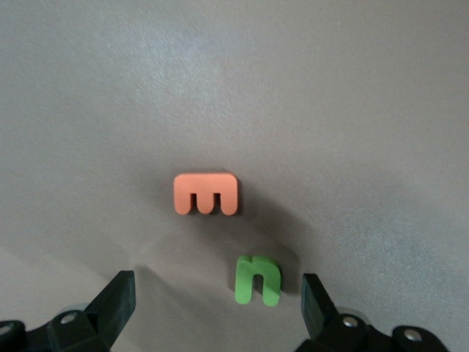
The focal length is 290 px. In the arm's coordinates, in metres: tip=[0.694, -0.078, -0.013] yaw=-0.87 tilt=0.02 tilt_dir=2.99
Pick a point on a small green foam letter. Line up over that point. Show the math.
Small green foam letter: pixel (244, 281)
Where the gripper would land: (218, 286)
Gap right in the picture ≈ 0.015 m
Gap up in the picture ≈ 0.010 m
Picture right, in the arm's axes = (cos(yaw), sin(yaw)) = (cos(-0.87), sin(-0.87)) = (0.645, -0.764)
Picture up, in the arm's axes = (-sin(yaw), cos(yaw)) = (0.764, 0.645)
Move = gap right × picture right + gap up × picture up = 0.015 × (0.645, -0.764) + 0.010 × (0.764, 0.645) = (0.017, -0.005) m
Goal = tip + move = (0.694, -0.078) + (0.017, -0.005) = (0.711, -0.083) m
Distance to move = √(0.017² + (-0.005)²) = 0.018 m
Lined up to begin with (within 0.02 m)? 0.018 < 0.02, so yes
